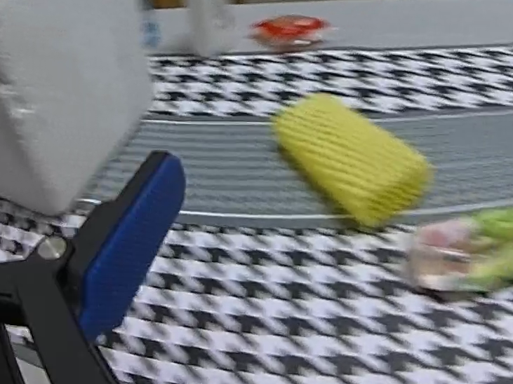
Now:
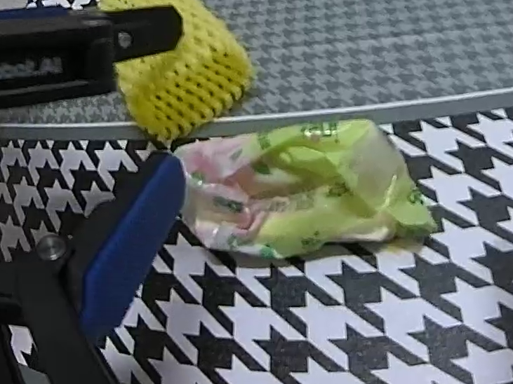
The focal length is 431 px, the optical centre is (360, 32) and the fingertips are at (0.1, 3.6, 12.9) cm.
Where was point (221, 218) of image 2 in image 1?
[444, 269]
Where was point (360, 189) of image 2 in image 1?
out of view
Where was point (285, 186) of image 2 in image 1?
[487, 246]
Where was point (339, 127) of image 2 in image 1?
out of view
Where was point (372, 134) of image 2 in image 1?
out of view
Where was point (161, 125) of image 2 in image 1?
[369, 216]
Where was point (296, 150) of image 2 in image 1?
[500, 223]
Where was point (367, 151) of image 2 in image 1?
out of view
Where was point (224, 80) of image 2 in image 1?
[414, 186]
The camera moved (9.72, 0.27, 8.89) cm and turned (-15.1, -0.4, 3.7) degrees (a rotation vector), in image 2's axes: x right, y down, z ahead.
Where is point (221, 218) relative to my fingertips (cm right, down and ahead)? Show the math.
In image 1: (444, 269)
Lens distortion: too large to triangulate
Depth by eye ≈ 12.6 cm
Right of the camera ≈ -4.5 cm
Down from the camera ≈ 6.1 cm
Offset = (right, down, depth) - fingertips = (-4.5, 6.1, 12.6) - (0.1, 3.6, 12.9) = (-4.6, 2.5, -0.3) cm
Between the fingers? no
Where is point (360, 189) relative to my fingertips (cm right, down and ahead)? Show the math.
In image 1: out of view, so can't triangulate
Depth by eye ≈ 12.1 cm
Right of the camera ≈ 0.0 cm
Down from the camera ≈ 4.6 cm
Offset = (right, down, depth) - fingertips = (0.0, 4.6, 12.1) - (0.1, 3.6, 12.9) = (-0.1, 1.0, -0.8) cm
Between the fingers? yes
